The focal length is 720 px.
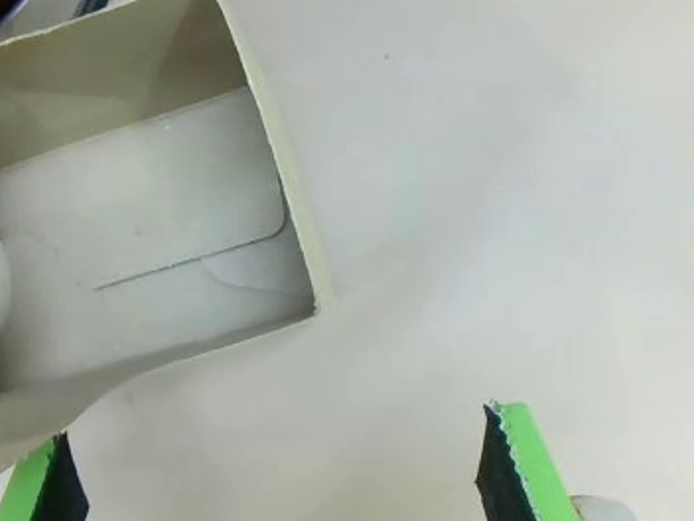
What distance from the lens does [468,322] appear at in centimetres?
23.9

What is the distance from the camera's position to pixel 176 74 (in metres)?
0.215

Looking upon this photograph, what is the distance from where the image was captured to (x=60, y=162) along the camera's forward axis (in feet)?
0.813

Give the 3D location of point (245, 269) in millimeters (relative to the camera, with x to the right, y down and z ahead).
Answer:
(-35, 3, 243)

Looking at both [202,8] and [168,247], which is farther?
[168,247]

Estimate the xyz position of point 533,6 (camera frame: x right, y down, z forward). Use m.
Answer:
(0.070, -0.092, 0.245)

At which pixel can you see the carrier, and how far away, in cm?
(87, 79), 19.8 cm

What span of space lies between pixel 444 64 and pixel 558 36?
45mm

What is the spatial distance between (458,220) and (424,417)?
6.8 cm

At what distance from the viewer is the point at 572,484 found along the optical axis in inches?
9.23

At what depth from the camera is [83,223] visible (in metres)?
0.246

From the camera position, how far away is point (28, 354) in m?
0.244

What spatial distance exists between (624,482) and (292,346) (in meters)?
0.128

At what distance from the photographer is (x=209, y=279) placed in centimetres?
24.3

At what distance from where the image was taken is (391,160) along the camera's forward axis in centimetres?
24.4

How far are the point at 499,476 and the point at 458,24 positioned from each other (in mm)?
172
